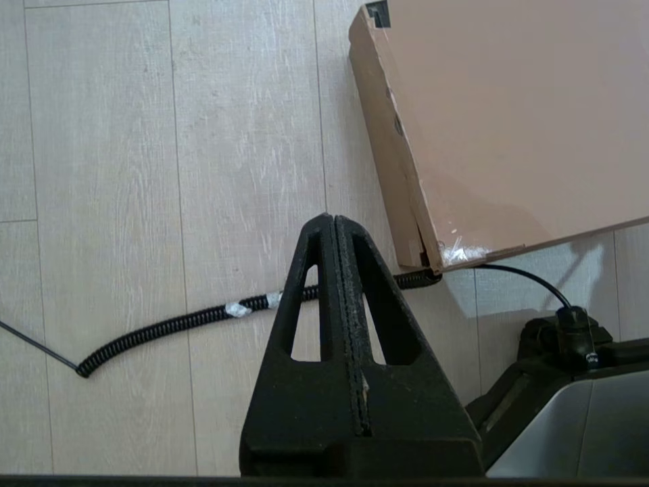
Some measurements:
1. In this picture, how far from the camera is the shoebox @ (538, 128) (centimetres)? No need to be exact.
Looks like 50 centimetres.
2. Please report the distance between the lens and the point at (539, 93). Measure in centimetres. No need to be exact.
The depth is 50 centimetres.
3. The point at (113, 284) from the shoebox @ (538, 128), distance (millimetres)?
Approximately 571 millimetres.
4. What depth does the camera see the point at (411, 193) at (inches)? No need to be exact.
20 inches.
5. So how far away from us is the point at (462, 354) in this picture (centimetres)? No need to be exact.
About 63 centimetres.
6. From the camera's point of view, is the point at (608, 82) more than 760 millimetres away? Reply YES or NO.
NO
